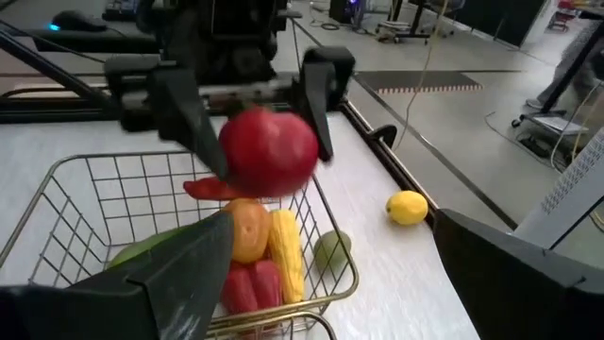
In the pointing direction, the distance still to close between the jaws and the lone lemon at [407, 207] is 0.324 meters.
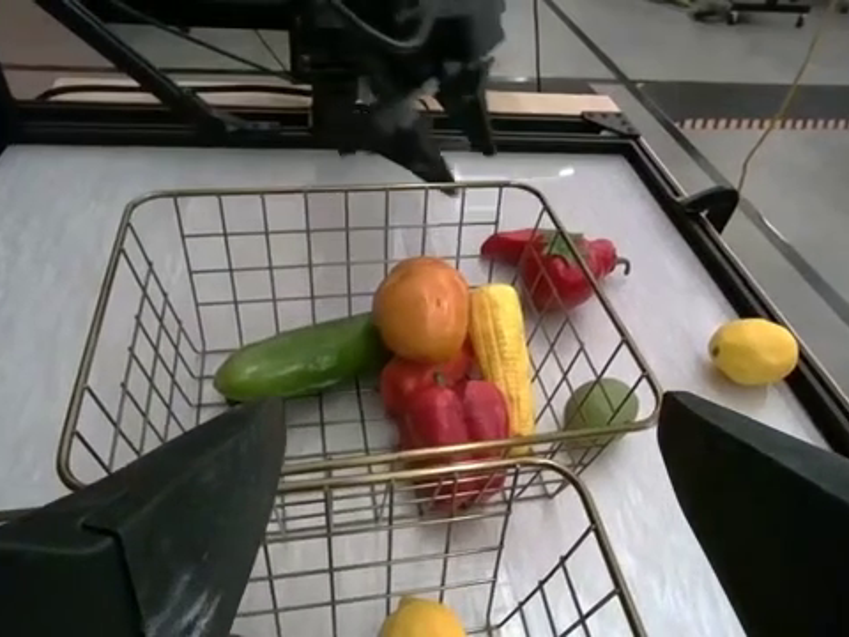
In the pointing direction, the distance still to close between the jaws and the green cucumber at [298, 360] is 0.259 meters.
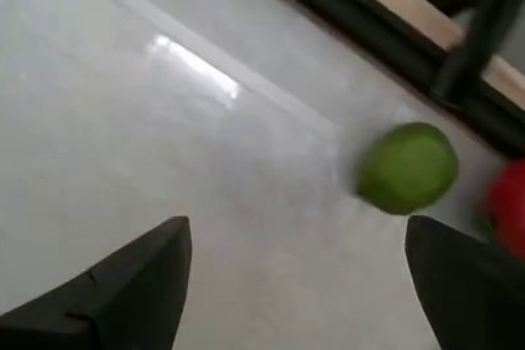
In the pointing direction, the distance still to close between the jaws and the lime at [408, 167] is 0.105 meters.
